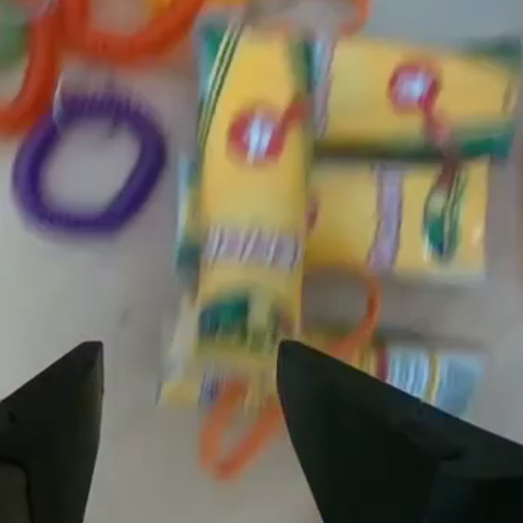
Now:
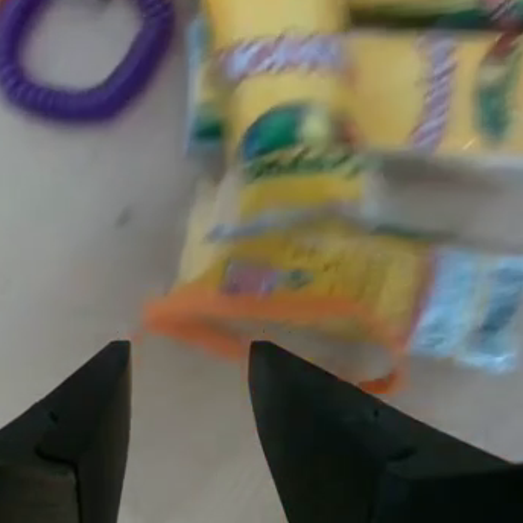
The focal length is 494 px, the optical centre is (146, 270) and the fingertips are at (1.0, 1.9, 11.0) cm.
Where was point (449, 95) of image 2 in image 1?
[402, 219]
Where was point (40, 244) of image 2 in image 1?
[52, 337]
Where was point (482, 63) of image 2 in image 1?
[431, 191]
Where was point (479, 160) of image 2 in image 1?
[435, 273]
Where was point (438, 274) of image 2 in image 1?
[391, 370]
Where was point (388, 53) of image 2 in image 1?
[348, 187]
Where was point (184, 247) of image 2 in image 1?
[169, 349]
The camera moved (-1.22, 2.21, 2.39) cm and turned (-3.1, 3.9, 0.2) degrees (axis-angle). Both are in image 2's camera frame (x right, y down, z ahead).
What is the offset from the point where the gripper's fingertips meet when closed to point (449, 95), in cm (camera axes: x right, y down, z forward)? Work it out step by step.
In image 1: (402, 219)
Lens distortion: small
Without the rotation = (402, 219) rotated by (3.1, -3.9, -0.2) degrees = (362, 193)
Parallax in y = 193 − 95 = 98 px
Pixels from centre = 193 − 270 = -77 px
Depth = (focal length × move down − pixels from centre × move ahead) / parallax = (494 × 2.21 − (-77) × 2.39) / 98 = (1091.74 − (-184.03)) / 98 = 1275.77 / 98 = 13.0 cm
Right of the camera ≈ 8.1 cm
Down from the camera ≈ -4.7 cm
From the fingertips = (right, down, depth) − fingertips = (8.1, -4.7, 13.0) − (1.0, 1.9, 11.0) = (7.1, -6.6, 2.0) cm
Between the fingers? no
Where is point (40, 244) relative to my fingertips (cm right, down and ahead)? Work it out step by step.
In image 1: (52, 337)
Lens distortion: small
Without the rotation = (52, 337) rotated by (3.1, -3.9, -0.2) degrees = (17, 311)
Parallax in y = 311 − 244 = 67 px
Pixels from centre = 311 − 270 = 41 px
Depth = (focal length × move down − pixels from centre × move ahead) / parallax = (494 × 2.21 − 41 × 2.39) / 67 = (1091.74 − 97.99) / 67 = 993.75 / 67 = 14.8 cm
Right of the camera = (x − centre x) × depth / focal length = (40 − 146) × 14.8 / 494 = -3.2 cm
Down from the camera = (y − centre y) × depth / focal length = (244 − 270) × 14.8 / 494 = -0.8 cm
From the fingertips = (right, down, depth) − fingertips = (-3.2, -0.8, 14.8) − (1.0, 1.9, 11.0) = (-4.2, -2.7, 3.8) cm
Between the fingers? no
